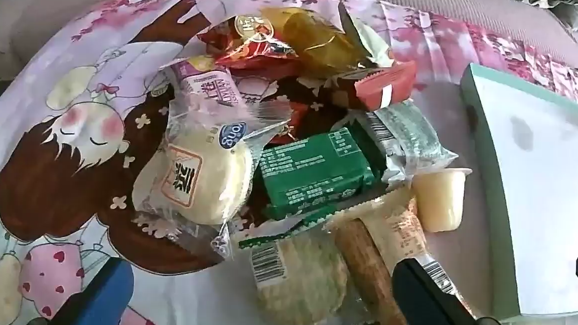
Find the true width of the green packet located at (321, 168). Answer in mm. I'd put it at 44 millimeters.
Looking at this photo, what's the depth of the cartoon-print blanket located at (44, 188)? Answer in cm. Somewhere near 20.9 centimeters.
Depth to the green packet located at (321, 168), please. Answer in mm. 188 millimeters, roughly.
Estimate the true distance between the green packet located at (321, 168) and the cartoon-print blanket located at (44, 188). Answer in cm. My estimate is 22.0 centimeters.
